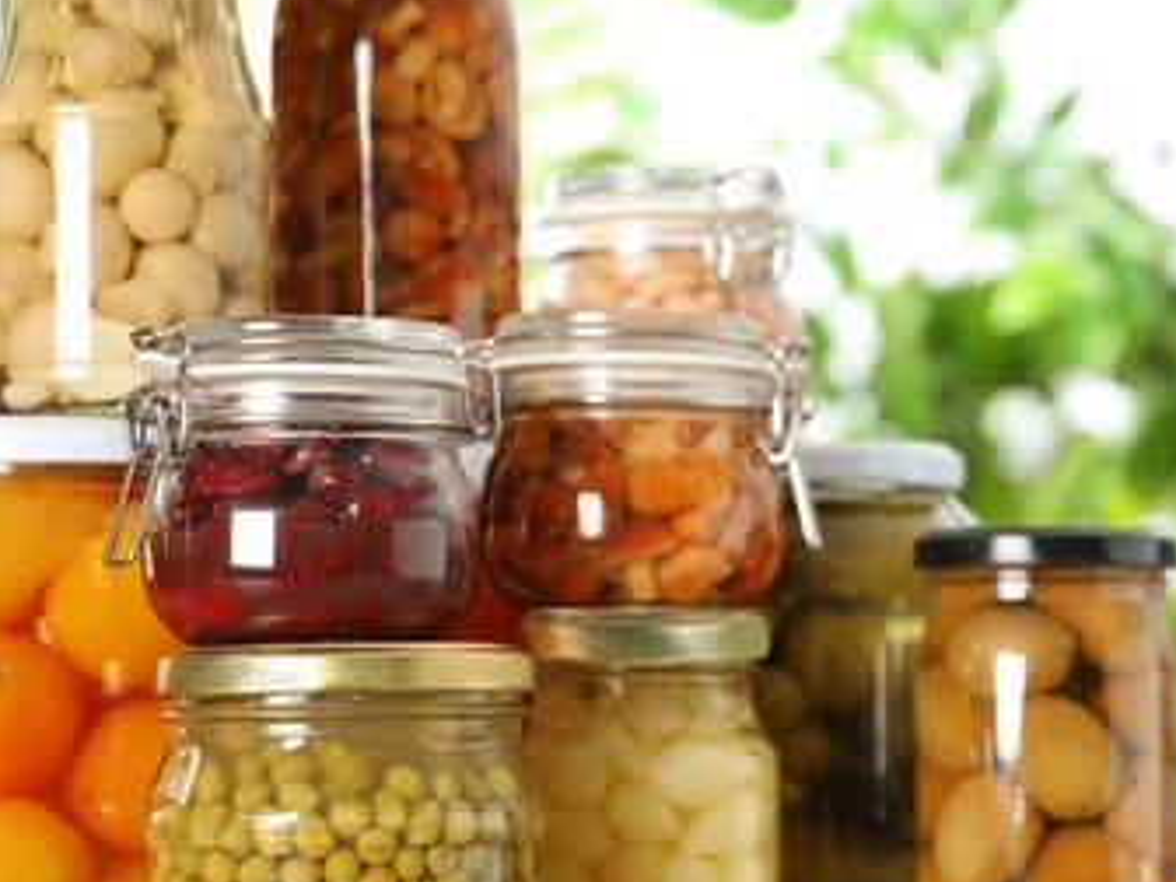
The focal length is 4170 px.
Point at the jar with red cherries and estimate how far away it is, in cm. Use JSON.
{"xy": [302, 481], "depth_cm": 92.2}
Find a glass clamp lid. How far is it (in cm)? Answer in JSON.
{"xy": [288, 390], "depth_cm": 93.2}
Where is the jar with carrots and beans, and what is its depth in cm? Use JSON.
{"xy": [397, 113], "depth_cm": 102.2}
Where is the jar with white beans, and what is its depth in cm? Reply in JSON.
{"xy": [656, 859], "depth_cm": 97.4}
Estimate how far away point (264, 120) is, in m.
1.015
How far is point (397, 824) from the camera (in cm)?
90.4
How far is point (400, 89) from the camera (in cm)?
102.2
